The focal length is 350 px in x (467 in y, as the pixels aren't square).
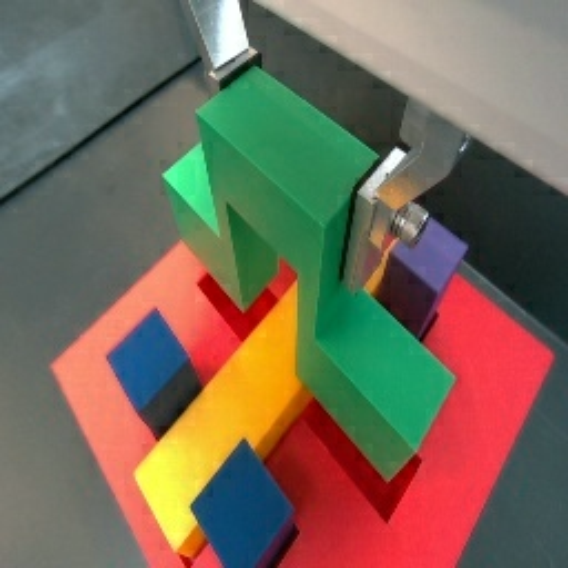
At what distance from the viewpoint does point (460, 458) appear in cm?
19.1

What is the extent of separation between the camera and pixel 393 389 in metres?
0.138

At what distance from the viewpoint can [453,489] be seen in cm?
18.5

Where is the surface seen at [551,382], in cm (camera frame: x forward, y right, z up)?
(26.2, 20.9, -5.7)

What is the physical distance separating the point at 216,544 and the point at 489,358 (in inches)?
7.11

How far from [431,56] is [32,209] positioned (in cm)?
41.1

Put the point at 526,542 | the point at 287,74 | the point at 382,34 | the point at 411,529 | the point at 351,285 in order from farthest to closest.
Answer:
the point at 287,74, the point at 526,542, the point at 411,529, the point at 351,285, the point at 382,34

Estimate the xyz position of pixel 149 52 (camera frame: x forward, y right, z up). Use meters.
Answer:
(0.429, -0.160, 0.217)

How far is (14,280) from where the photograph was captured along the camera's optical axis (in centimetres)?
32.2

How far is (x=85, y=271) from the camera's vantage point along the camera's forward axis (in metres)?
0.323

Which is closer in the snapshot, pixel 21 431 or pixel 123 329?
pixel 123 329

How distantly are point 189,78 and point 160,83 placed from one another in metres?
0.037

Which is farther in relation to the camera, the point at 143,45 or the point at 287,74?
the point at 143,45

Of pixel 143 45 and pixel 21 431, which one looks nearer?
pixel 21 431

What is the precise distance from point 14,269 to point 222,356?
9.62 inches

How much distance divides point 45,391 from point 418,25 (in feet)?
1.037

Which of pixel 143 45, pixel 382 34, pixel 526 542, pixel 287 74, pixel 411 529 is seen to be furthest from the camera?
pixel 143 45

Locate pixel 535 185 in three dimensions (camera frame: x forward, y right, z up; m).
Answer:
(0.241, 0.182, 0.052)

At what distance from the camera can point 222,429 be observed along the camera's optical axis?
17.7 cm

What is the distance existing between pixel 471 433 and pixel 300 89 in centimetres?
29.8

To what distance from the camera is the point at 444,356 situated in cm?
21.6

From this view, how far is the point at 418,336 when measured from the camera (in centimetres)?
20.6

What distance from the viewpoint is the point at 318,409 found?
23.5 centimetres
